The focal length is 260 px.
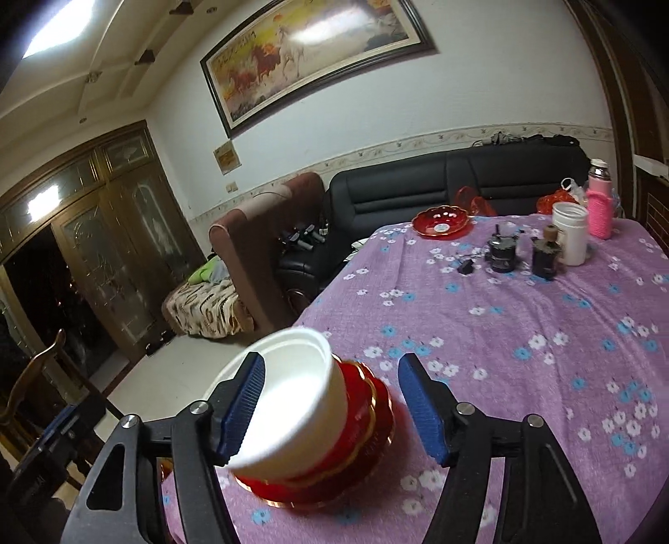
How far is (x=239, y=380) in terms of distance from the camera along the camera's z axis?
0.306 feet

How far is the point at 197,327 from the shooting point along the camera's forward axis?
205.3 cm

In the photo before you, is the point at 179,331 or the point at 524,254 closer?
the point at 524,254

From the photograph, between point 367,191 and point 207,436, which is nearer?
point 207,436

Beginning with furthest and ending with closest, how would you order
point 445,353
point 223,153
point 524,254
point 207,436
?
point 223,153 > point 524,254 > point 445,353 > point 207,436

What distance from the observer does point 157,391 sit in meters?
1.711

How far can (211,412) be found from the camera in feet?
0.240

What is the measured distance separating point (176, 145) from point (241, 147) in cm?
115.3

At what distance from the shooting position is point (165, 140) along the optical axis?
7.742 feet

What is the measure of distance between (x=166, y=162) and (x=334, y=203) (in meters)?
2.548

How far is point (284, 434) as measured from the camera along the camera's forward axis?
0.142 meters

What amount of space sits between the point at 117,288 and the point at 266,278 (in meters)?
2.151

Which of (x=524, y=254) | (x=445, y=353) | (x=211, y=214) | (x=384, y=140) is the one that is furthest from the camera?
(x=211, y=214)

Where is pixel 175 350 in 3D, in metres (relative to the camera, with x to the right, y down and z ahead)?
(-1.550, 0.612, 2.191)

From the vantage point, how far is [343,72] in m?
1.303

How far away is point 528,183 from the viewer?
1.029 m

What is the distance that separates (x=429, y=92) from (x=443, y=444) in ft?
5.983

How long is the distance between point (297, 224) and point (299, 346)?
1.480m

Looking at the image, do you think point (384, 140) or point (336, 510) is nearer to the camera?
point (336, 510)

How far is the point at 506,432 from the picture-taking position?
0.197 feet

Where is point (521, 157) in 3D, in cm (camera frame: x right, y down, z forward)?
(108.4, -74.7, 100.9)

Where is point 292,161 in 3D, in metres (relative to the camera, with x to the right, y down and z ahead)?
(-0.315, -1.056, 1.935)

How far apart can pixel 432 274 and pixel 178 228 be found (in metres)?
3.291
